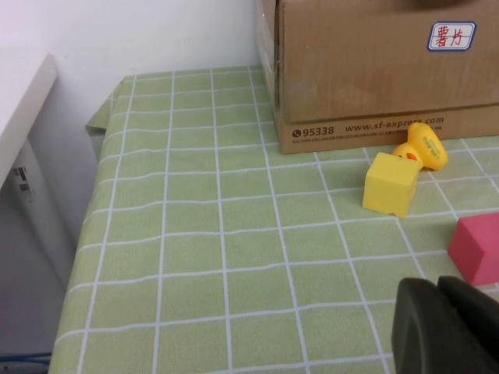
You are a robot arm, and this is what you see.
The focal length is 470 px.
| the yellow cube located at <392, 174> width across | 39 mm |
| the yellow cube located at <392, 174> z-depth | 374 mm |
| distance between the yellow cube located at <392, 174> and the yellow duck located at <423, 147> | 54 mm |
